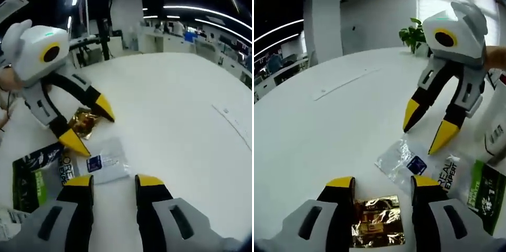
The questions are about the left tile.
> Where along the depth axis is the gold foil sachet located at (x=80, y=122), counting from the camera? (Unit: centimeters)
Estimated at 19.4 cm.
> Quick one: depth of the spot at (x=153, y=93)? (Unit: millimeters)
Somewhere near 241 mm.
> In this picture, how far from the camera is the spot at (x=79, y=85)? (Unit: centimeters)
It's 14.8 cm away.
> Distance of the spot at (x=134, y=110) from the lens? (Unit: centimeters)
Approximately 20.7 cm.
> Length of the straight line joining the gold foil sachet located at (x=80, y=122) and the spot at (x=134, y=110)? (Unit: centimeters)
Estimated: 10.1 cm.
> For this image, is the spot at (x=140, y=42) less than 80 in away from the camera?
No
